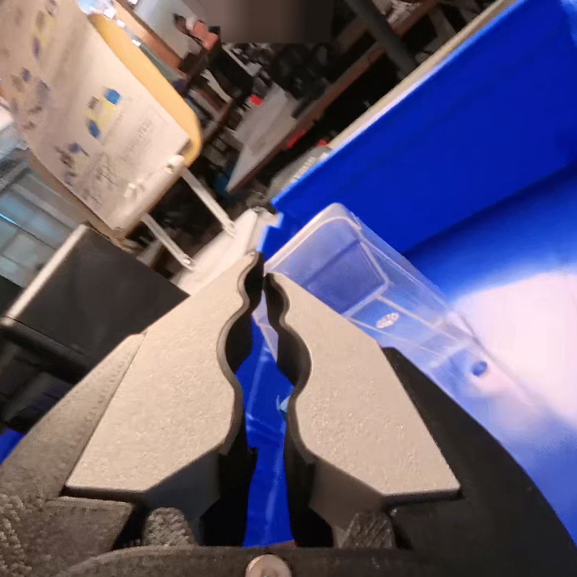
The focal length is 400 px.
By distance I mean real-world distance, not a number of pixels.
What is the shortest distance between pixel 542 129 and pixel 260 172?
1.80m

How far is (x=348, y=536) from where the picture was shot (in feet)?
0.19

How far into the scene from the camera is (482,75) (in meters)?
0.25

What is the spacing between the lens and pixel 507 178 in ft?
0.93

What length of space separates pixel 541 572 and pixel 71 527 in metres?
0.07

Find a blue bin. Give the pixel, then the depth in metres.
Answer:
(517, 189), 0.286 metres

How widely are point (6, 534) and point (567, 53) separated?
305mm

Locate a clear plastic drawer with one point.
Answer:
(362, 282)

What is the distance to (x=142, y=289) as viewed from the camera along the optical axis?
1.570ft

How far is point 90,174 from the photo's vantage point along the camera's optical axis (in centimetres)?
70.3

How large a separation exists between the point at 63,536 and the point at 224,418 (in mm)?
30

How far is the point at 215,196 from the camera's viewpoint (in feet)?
15.92

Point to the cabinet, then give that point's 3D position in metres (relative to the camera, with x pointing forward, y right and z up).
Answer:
[82,303], at (0.414, -0.220, -0.017)

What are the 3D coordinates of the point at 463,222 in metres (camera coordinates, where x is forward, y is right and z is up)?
(0.308, 0.128, 0.048)

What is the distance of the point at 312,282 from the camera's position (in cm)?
16.8

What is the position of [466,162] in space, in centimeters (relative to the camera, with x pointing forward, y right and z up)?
(28.2, 11.8, 8.4)

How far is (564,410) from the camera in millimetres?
184
